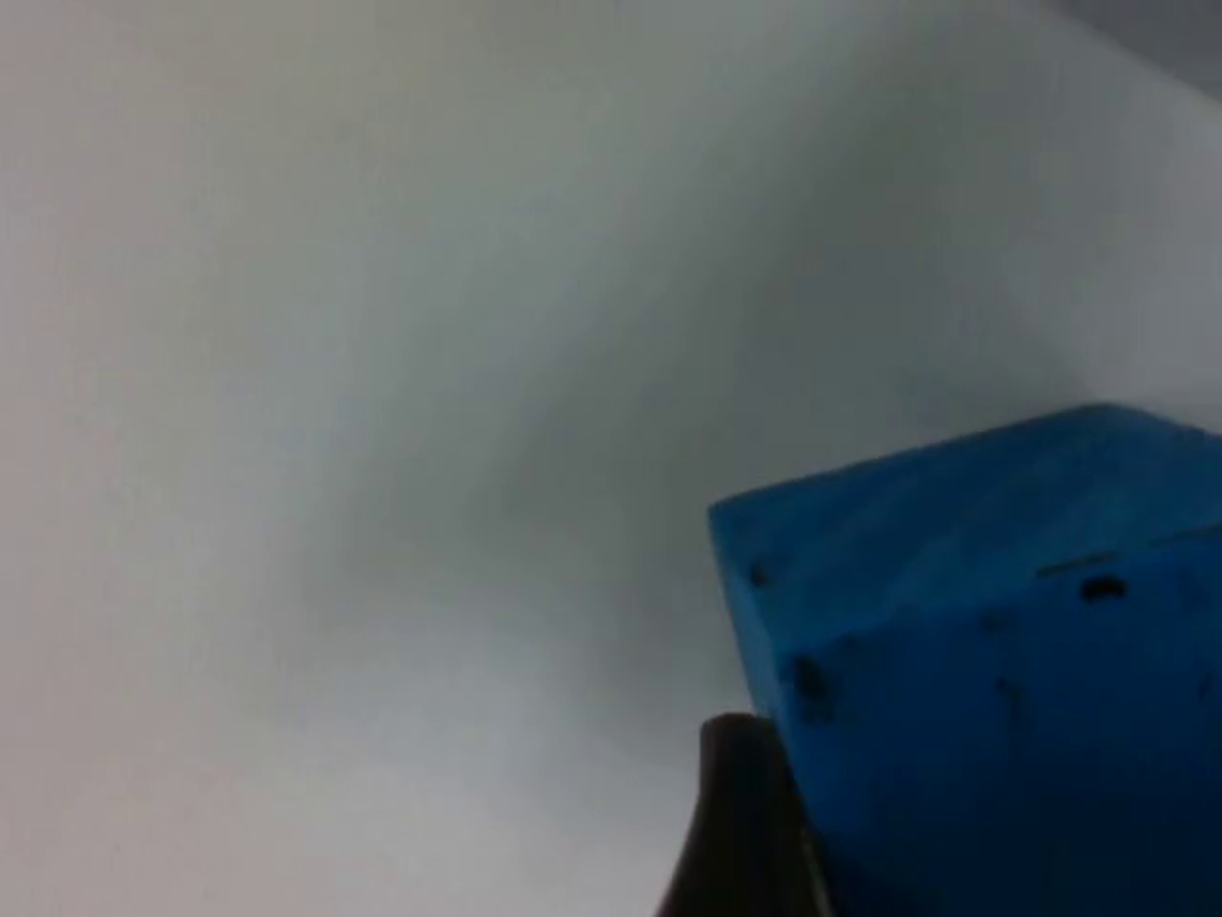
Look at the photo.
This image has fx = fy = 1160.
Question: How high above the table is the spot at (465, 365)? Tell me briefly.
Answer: Measured up from the table, the spot at (465, 365) is at 0.0 inches.

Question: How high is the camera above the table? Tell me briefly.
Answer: The lens's height over the table is 5.3 inches.

